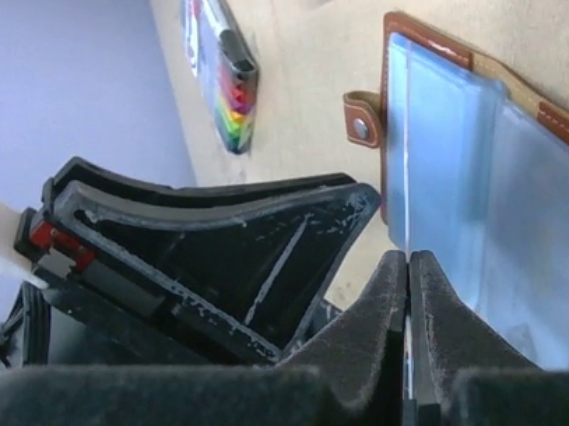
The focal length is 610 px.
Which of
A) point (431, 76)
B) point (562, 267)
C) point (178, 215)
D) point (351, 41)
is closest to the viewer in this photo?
point (562, 267)

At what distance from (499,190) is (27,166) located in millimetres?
661

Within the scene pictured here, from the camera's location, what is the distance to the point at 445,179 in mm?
219

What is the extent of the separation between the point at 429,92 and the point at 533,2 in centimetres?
5.4

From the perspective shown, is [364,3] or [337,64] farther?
[337,64]

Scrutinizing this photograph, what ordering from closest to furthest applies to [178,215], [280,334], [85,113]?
1. [178,215]
2. [280,334]
3. [85,113]

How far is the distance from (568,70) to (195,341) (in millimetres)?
160

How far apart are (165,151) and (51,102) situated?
13.3cm

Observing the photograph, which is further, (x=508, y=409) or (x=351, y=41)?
(x=351, y=41)

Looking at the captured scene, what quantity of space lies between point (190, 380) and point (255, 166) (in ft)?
1.548

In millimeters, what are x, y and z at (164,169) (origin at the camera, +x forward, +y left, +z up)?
(796, 142, 54)

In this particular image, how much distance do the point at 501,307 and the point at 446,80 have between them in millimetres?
82

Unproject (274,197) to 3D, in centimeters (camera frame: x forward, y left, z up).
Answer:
(25.1, 0.3, 0.6)

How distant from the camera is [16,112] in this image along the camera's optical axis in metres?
0.738

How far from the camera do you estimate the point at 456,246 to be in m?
0.226

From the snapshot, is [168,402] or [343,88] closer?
[168,402]

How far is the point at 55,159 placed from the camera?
75.7 centimetres

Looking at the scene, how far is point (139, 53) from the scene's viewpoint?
2.514 feet

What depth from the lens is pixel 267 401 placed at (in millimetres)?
34

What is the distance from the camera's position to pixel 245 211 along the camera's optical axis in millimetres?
240

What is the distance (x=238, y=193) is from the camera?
0.891 feet

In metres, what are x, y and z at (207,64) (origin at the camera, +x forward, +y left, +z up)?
(0.486, 0.056, 0.114)

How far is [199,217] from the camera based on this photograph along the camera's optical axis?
23.3cm
